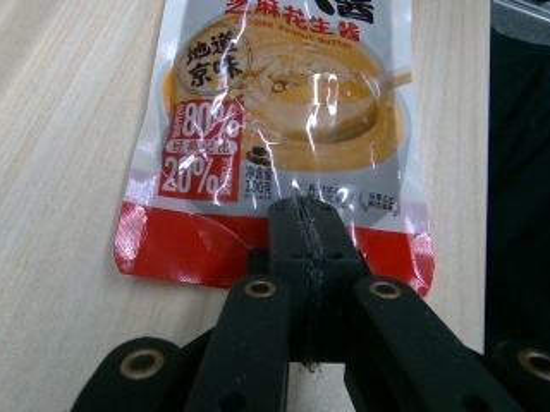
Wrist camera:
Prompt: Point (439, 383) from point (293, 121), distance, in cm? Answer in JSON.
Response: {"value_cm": 8.2}

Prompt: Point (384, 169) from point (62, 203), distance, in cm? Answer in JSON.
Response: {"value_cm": 9.9}

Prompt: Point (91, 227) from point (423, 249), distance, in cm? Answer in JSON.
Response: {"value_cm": 10.1}

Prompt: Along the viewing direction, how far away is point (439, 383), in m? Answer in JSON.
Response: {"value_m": 0.050}

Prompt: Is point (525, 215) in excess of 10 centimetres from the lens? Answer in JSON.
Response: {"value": true}

